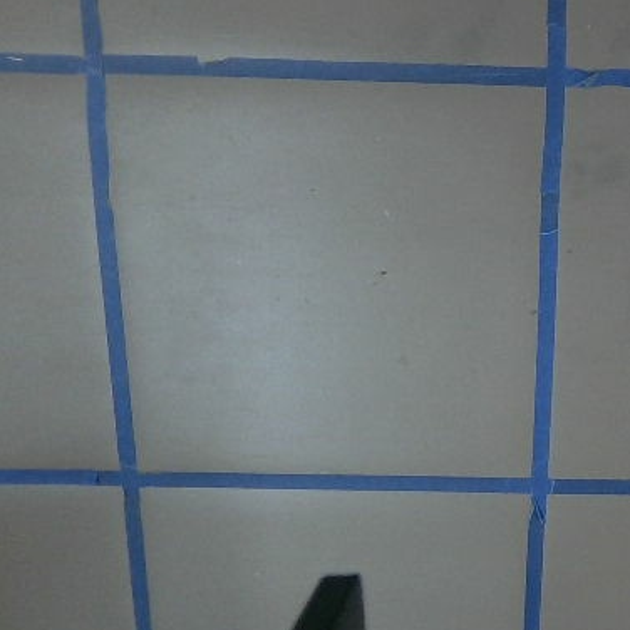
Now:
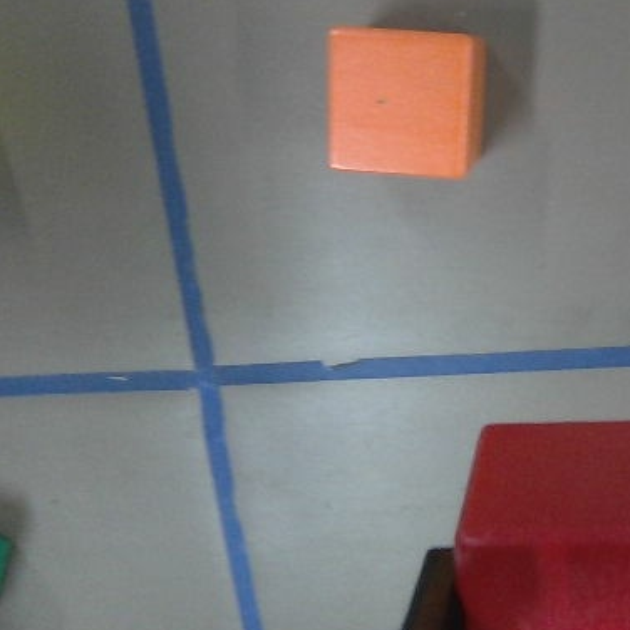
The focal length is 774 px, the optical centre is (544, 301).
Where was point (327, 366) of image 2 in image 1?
[201, 62]
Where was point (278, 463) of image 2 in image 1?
[151, 152]
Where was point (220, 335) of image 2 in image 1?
[110, 26]
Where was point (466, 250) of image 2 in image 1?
out of view
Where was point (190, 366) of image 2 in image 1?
[81, 52]
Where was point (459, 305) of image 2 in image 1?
[318, 15]
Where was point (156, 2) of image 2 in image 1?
out of view
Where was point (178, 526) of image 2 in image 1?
[54, 209]
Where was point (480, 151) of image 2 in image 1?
out of view
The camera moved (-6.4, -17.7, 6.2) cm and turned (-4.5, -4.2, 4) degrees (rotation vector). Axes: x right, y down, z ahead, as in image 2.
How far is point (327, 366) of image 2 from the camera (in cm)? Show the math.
Same point in image 1: (201, 62)
Lens distortion: small
Without the rotation = (201, 62) rotated by (4.5, 4.2, -4) degrees = (241, 25)
Disparity in y = 25 - 366 = -341 px
Pixels from centre = 25 - 301 = -276 px
Depth = (focal length × move down - pixels from centre × move ahead) / disparity = (774 × (-17.7) - (-276) × 6.2) / (-341) = (-13699.8 - (-1711.2)) / (-341) = -11988.6 / (-341) = 35.2 cm
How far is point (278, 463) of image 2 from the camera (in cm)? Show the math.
Same point in image 1: (151, 152)
Lens distortion: small
Without the rotation = (151, 152) rotated by (4.5, 4.2, -4) degrees = (203, 120)
Disparity in y = 120 - 463 = -343 px
Pixels from centre = 120 - 301 = -181 px
Depth = (focal length × move down - pixels from centre × move ahead) / disparity = (774 × (-17.7) - (-181) × 6.2) / (-343) = (-13699.8 - (-1122.2)) / (-343) = -12577.6 / (-343) = 36.7 cm
